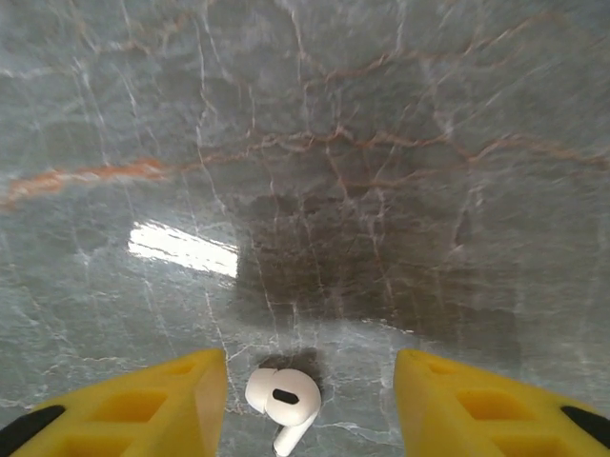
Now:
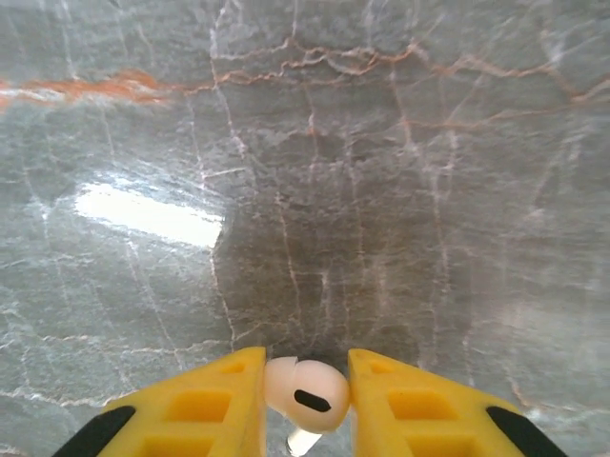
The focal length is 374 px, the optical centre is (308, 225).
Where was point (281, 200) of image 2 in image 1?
[255, 246]
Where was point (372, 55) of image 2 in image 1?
[310, 137]
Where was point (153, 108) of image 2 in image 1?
[160, 182]
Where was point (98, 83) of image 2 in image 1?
[122, 167]
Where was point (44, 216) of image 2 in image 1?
[86, 263]
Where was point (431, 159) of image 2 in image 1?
[365, 210]
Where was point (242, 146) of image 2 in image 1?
[223, 206]
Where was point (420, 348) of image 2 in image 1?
[381, 367]
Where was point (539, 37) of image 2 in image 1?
[433, 117]
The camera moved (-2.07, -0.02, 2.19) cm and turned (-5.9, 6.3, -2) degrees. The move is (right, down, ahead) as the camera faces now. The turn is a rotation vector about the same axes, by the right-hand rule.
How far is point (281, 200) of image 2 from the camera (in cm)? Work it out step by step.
Same point in image 1: (255, 246)
Lens distortion: small
With the camera's turn undone = (255, 246) rotated by (5.9, -6.3, 2) degrees = (212, 205)
Shift in x = 212 - 281 = -69 px
Pixels from centre = 212 - 308 = -96 px
Depth = (focal length · move right - pixels from centre · move ahead) / shift = (374 · (-2.07) - (-96) · 2.19) / (-69) = (-774.18 - (-210.24)) / (-69) = -563.94 / (-69) = 8.2 cm
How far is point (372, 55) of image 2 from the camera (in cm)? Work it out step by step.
Same point in image 1: (310, 137)
Lens distortion: small
With the camera's turn undone = (310, 137) rotated by (5.9, -6.3, 2) degrees = (272, 94)
Shift in x = 272 - 372 = -100 px
Pixels from centre = 272 - 308 = -36 px
Depth = (focal length · move right - pixels from centre · move ahead) / shift = (374 · (-2.07) - (-36) · 2.19) / (-100) = (-774.18 - (-78.84)) / (-100) = -695.34 / (-100) = 7.0 cm
